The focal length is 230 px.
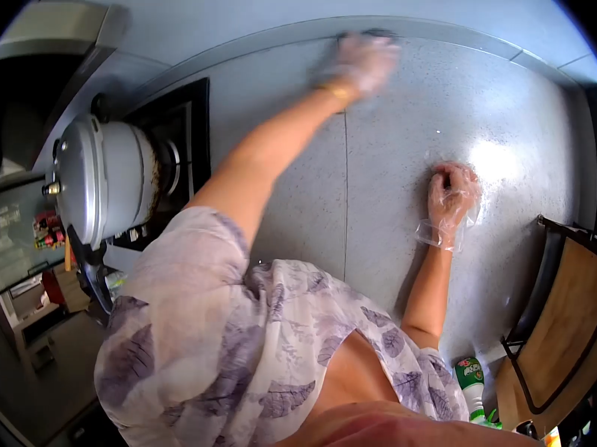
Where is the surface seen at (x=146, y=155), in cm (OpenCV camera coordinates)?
(-27.6, -13.1, 34.2)

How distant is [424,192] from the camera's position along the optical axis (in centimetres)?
34.4

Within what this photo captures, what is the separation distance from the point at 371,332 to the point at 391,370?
0.048 meters

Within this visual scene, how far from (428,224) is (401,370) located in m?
0.226

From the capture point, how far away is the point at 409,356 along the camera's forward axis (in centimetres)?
21.2

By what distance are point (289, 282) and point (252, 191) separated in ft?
0.373

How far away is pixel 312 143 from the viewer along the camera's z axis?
0.384 meters

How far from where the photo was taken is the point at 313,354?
160mm

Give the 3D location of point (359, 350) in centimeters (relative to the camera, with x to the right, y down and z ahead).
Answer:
(6.8, 13.8, 21.9)

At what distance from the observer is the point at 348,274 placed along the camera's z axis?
42.0 centimetres

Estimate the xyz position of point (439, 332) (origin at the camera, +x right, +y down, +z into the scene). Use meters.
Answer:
(0.261, 0.195, 0.330)

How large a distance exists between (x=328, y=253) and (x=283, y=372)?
29.9 cm

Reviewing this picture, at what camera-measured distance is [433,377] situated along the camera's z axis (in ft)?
0.660

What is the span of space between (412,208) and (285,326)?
0.973 ft

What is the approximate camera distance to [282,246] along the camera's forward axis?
44.7 cm

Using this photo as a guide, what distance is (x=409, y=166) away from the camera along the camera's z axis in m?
0.344

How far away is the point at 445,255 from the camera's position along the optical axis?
1.027ft
